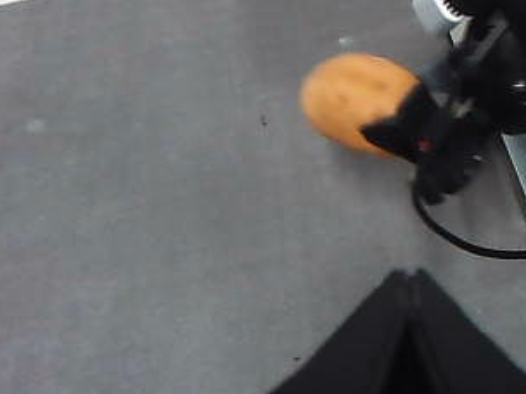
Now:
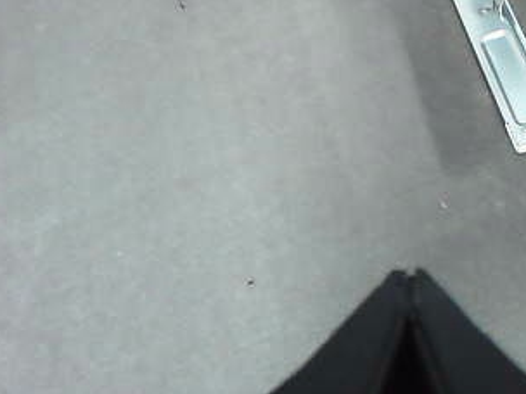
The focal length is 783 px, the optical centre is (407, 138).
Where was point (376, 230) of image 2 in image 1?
hidden
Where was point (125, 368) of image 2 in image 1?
out of view
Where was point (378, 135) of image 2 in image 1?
[424, 246]
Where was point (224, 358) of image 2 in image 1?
out of view
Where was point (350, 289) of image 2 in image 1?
hidden
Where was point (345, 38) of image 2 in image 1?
[403, 165]
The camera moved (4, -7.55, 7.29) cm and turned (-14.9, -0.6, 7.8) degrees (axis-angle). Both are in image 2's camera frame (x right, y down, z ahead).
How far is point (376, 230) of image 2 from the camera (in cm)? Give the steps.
In image 1: hidden, so can't triangulate
Depth ≈ 50.3 cm
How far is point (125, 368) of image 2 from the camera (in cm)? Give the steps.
In image 1: out of view, so can't triangulate
Depth ≈ 49.1 cm
